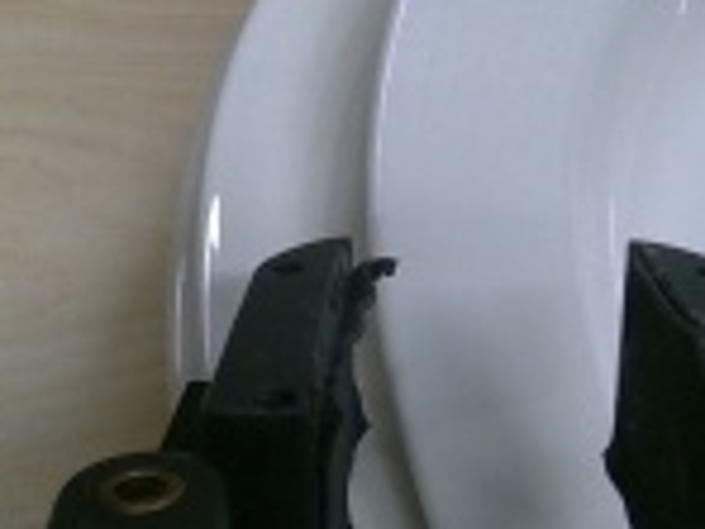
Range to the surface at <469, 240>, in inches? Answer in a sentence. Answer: The camera is separated from the surface at <469, 240> by 4.2in.
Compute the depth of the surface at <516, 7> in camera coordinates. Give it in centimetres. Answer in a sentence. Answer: Seen from the camera, the surface at <516, 7> lies at a depth of 13.3cm.
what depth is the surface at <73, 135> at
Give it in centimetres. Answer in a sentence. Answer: The estimated depth of the surface at <73, 135> from the camera is 16.9cm.
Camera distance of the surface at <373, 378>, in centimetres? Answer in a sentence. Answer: In camera coordinates, the surface at <373, 378> has a depth of 9.8cm.
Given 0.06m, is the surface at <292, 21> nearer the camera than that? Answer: no
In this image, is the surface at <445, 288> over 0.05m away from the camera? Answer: yes
